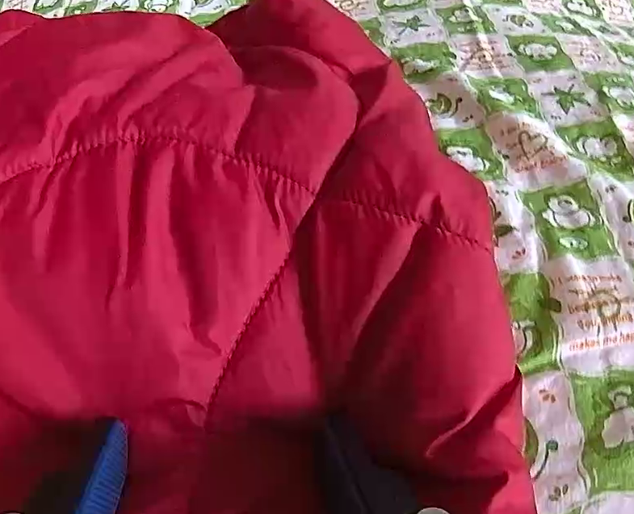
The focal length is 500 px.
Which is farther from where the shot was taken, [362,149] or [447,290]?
[362,149]

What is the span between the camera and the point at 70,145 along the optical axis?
0.139 metres

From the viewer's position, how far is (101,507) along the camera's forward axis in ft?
0.259

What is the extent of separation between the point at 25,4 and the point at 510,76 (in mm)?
439

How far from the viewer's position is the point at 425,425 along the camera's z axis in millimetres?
106

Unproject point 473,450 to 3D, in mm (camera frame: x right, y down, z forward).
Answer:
(36, 41, 101)

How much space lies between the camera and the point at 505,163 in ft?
0.745

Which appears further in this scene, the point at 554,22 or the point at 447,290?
the point at 554,22

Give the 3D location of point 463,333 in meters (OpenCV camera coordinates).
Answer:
(0.035, 0.017, 0.114)

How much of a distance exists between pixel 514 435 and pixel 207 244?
0.090 metres

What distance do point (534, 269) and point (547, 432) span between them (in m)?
0.066

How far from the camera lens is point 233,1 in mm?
373

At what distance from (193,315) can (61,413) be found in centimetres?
4.2

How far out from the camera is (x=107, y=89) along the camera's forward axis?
156 millimetres

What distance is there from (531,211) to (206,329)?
0.508ft

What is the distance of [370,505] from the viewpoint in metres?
0.078

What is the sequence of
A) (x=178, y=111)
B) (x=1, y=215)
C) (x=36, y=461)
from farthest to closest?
(x=178, y=111)
(x=1, y=215)
(x=36, y=461)

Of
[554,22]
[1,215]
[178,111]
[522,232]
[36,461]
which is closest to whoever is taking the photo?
[36,461]

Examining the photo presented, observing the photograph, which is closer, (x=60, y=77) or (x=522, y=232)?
(x=60, y=77)

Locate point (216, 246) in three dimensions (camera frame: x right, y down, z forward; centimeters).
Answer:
(-2.6, -0.3, 12.5)

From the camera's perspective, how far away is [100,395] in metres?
0.109

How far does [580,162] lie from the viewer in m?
0.216

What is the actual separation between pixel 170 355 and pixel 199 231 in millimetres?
34
